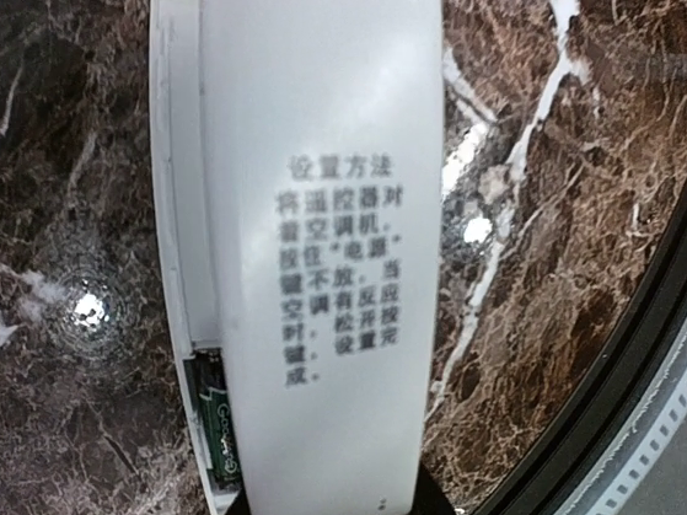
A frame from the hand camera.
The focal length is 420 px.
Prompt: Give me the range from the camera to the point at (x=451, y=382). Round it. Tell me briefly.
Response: 6 inches, roughly.

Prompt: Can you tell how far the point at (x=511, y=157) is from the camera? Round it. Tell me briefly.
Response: Somewhere near 5 inches.

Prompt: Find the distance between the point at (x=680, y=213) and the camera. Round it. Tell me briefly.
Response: Somewhere near 7 inches.

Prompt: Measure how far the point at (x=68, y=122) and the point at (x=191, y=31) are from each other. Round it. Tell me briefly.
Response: Around 2 inches.

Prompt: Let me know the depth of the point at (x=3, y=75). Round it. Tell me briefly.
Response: 4 inches from the camera.

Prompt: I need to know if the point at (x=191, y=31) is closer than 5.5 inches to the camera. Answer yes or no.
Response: Yes.

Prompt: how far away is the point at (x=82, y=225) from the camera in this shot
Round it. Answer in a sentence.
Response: The depth is 4 inches.

